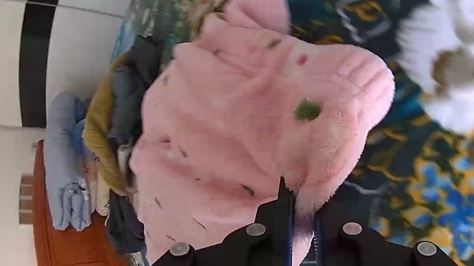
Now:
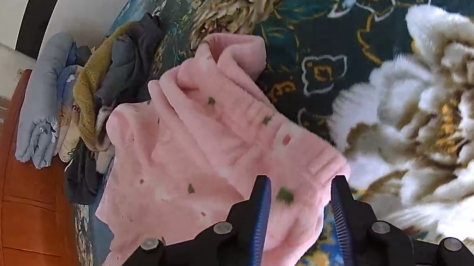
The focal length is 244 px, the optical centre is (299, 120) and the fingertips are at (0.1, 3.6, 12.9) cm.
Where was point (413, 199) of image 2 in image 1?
out of view
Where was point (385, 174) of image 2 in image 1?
out of view
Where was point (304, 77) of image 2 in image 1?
[347, 23]
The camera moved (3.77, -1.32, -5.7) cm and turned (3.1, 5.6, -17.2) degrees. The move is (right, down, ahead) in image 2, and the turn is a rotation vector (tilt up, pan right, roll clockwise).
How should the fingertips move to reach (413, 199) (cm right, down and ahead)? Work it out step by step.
Match in image 1: out of view, so can't triangulate
Depth by eye ≈ 17.4 cm
Right of the camera ≈ 9.3 cm
Down from the camera ≈ 6.4 cm
Offset = (right, down, depth) − fingertips = (9.3, 6.4, 17.4) − (0.1, 3.6, 12.9) = (9.2, 2.8, 4.5) cm
Between the fingers? no
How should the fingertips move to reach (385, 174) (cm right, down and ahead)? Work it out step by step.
Match in image 1: out of view, so can't triangulate
Depth by eye ≈ 19.1 cm
Right of the camera ≈ 7.2 cm
Down from the camera ≈ 4.6 cm
Offset = (right, down, depth) − fingertips = (7.2, 4.6, 19.1) − (0.1, 3.6, 12.9) = (7.1, 1.0, 6.2) cm
Between the fingers? no
